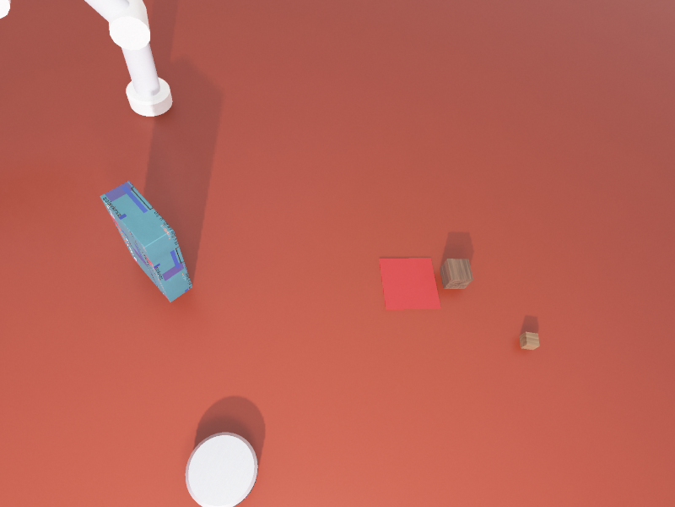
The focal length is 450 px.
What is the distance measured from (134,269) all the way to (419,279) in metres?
0.449

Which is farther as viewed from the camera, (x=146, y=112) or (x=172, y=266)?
(x=146, y=112)

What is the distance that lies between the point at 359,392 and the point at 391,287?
6.92 inches

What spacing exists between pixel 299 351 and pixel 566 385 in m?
0.413

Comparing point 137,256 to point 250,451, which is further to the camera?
point 137,256

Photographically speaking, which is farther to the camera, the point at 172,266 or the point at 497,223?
the point at 497,223

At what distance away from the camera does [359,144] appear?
2.858 feet

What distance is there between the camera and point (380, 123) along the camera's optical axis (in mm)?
905

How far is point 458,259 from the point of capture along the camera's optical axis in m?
0.730

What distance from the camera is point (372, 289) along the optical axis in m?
0.724

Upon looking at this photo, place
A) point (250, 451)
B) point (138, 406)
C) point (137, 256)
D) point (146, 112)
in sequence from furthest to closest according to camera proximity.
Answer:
point (146, 112), point (137, 256), point (138, 406), point (250, 451)

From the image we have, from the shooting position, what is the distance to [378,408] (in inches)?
24.98

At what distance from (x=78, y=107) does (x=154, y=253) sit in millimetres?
453

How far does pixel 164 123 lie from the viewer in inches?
32.57

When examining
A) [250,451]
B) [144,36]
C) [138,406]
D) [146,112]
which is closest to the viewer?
[250,451]

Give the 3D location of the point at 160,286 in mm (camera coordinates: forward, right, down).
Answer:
(632, -249, 46)

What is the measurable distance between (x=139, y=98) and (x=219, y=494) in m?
0.660

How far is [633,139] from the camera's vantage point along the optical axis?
0.992 m

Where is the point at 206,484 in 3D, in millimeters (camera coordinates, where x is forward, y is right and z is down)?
(530, -155, 272)

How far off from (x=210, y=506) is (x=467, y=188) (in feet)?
2.184

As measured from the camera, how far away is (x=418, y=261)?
0.758m

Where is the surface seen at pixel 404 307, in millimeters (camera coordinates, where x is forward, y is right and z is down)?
(714, 107, 85)

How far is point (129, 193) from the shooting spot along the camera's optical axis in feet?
1.817
